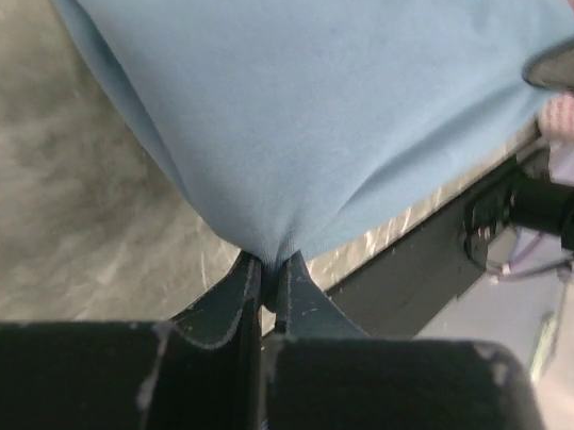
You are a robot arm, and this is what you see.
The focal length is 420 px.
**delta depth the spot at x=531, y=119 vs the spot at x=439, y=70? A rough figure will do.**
10 in.

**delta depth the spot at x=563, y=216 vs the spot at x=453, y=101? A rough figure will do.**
8 in.

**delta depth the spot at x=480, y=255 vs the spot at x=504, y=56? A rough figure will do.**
8 in.

